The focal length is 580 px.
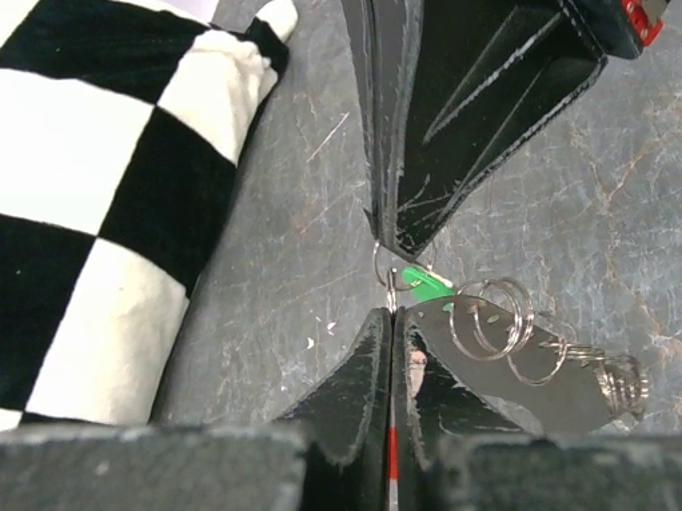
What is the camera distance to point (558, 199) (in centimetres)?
42.7

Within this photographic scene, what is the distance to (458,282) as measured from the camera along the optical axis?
1.483 feet

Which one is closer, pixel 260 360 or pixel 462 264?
pixel 462 264

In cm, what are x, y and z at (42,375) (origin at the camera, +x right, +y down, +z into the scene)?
(-23.5, 9.5, 48.4)

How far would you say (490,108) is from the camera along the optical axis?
0.156m

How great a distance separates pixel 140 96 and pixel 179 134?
0.050m

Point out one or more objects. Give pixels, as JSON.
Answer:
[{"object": "grey metal plate", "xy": [574, 375]}, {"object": "thin ring", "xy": [386, 268]}, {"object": "green-headed key", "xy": [422, 283]}]

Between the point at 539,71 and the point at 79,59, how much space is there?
546 millimetres

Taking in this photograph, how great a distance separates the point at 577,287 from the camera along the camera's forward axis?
1.282ft

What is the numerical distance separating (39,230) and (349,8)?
45.1 cm

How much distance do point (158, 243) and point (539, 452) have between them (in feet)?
1.878

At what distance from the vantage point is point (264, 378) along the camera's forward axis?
0.535 m

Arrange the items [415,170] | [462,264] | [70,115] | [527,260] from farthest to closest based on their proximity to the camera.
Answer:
[70,115] → [462,264] → [527,260] → [415,170]

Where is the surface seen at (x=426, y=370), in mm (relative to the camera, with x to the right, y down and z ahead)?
(16, 21, 103)

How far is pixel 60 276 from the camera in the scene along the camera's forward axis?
50.9 cm

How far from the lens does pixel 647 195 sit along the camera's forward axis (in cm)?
38.5

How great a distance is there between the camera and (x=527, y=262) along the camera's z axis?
0.422 meters

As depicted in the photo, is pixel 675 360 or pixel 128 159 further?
pixel 128 159
